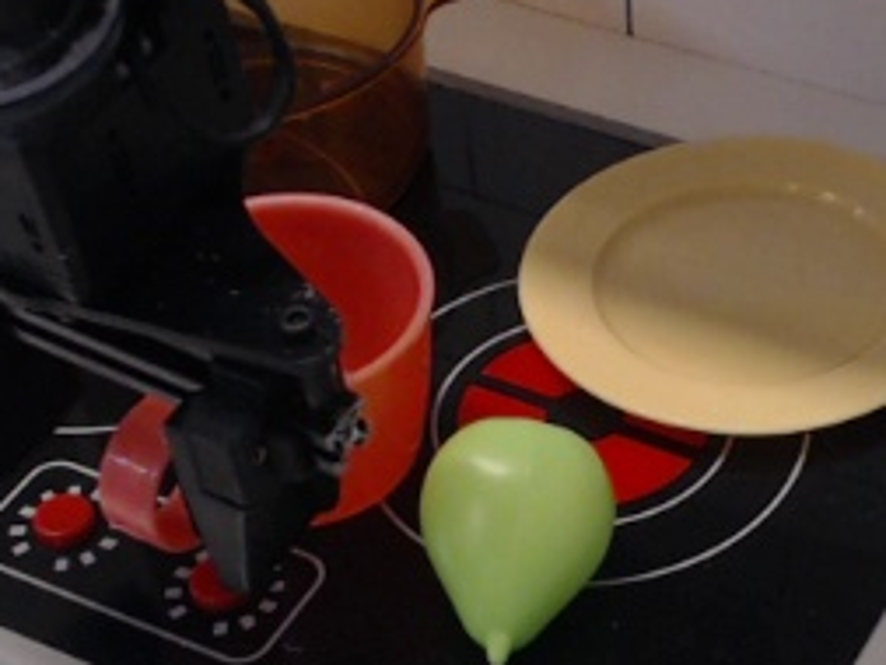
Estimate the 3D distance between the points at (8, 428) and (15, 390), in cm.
0.7
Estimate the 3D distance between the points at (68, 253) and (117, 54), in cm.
3.4
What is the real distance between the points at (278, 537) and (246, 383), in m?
0.032
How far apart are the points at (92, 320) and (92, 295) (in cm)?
0.5
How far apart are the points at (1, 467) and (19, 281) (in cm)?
6.9
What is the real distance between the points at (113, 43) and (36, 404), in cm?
11.3
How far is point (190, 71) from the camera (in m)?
0.320
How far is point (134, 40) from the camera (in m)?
0.298
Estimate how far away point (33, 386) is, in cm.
38.4
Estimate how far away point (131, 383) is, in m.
0.347
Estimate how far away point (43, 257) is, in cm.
31.5
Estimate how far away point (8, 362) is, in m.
0.375
